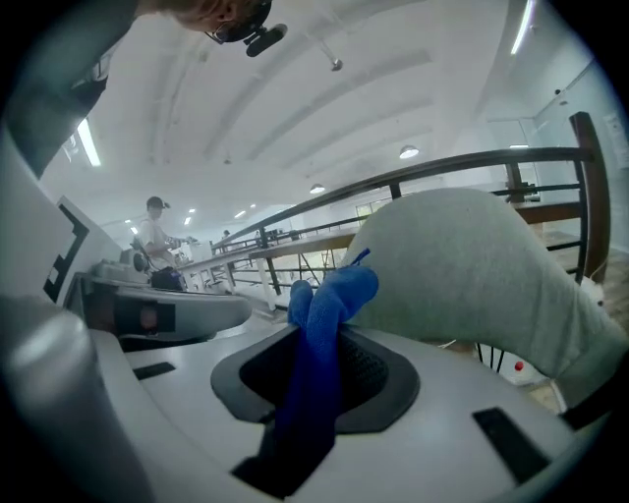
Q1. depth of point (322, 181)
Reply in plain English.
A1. It's about 5.89 m away.

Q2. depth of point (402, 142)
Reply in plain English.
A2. It's about 3.75 m away.

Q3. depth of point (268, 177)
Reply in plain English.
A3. It's about 4.61 m away.

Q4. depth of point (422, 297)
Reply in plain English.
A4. It's about 0.21 m away.

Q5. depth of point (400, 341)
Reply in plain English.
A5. It's about 0.07 m away.

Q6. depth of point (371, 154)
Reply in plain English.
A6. It's about 4.50 m away.

